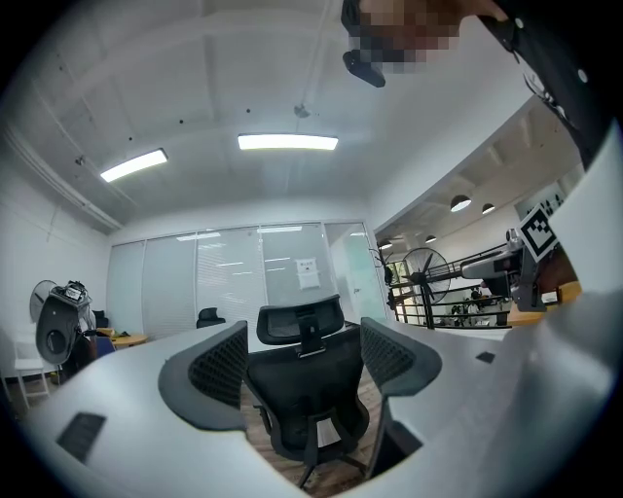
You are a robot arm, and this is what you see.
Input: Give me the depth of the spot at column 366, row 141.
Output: 7.0 ft
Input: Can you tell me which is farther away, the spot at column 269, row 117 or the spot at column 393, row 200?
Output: the spot at column 393, row 200
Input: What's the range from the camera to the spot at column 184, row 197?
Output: 6.5 ft
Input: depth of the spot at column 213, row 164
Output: 6.6 ft
